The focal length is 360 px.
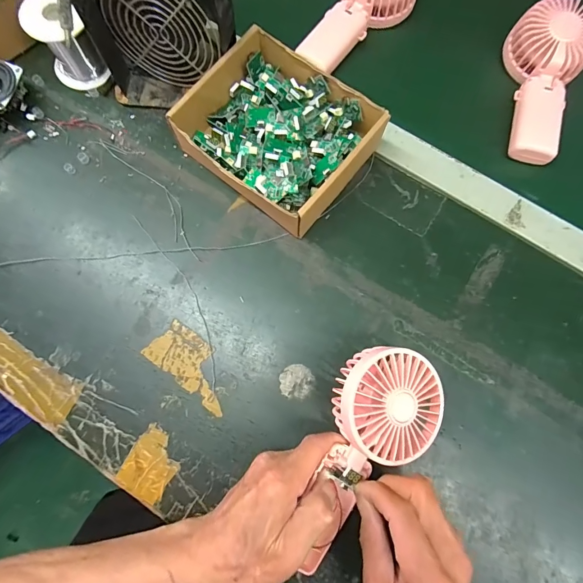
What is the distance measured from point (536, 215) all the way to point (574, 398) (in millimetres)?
181

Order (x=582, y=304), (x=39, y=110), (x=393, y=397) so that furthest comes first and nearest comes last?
1. (x=39, y=110)
2. (x=582, y=304)
3. (x=393, y=397)

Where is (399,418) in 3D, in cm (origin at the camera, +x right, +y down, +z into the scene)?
(8.4, 9.8, 27.7)

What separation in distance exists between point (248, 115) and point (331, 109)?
86 millimetres

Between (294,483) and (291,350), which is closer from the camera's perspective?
(294,483)

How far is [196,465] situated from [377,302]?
0.22 meters

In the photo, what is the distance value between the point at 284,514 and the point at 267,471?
29 mm

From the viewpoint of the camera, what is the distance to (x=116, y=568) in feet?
0.81

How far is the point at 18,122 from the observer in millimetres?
380

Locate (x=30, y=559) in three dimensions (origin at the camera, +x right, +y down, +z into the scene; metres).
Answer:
(-0.186, 0.191, 0.255)

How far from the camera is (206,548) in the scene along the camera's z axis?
9.87 inches

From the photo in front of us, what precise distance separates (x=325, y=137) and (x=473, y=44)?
23.8 cm

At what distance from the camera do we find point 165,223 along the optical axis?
36.4cm

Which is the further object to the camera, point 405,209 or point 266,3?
point 266,3

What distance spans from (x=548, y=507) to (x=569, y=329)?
161 mm

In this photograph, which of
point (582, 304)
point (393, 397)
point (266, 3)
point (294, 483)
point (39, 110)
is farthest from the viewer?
point (266, 3)

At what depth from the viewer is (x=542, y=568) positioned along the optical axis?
301 millimetres

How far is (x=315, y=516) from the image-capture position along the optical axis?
241mm

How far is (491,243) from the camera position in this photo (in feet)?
1.19

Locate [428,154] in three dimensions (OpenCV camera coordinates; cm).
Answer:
(14.7, -14.6, 38.3)

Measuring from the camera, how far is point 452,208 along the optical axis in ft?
1.21

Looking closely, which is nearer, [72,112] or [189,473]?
[189,473]

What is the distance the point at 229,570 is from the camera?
23.7 centimetres
